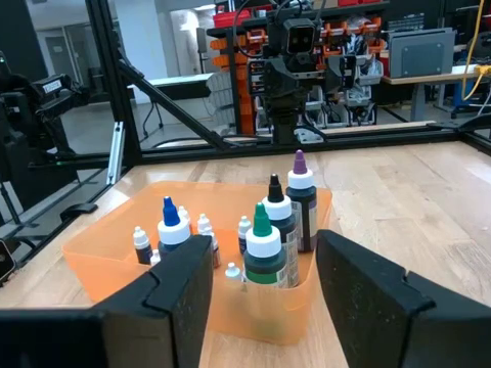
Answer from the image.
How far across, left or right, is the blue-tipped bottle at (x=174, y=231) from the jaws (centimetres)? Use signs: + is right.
-6.2
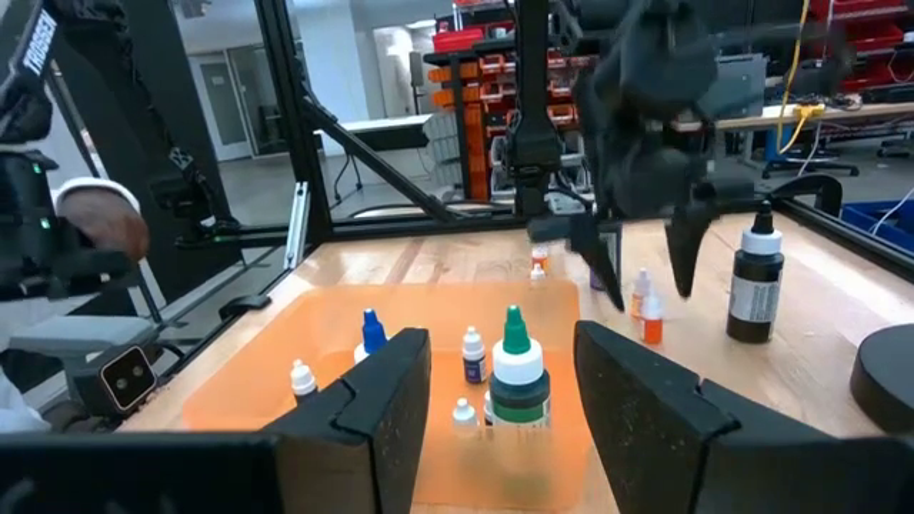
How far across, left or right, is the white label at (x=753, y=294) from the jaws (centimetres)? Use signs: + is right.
23.3
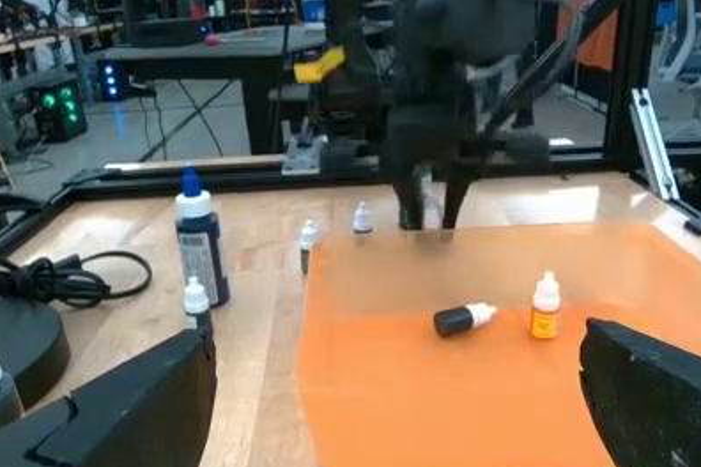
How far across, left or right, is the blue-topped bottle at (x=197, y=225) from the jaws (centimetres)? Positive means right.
-12.4
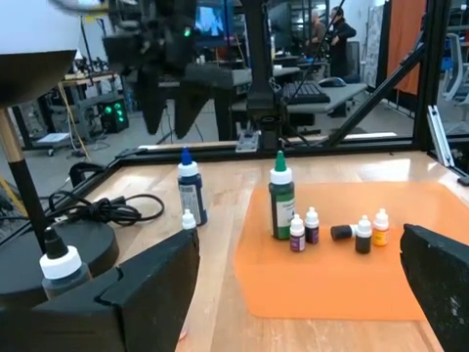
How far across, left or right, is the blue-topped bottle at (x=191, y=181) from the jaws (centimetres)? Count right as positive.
-12.2
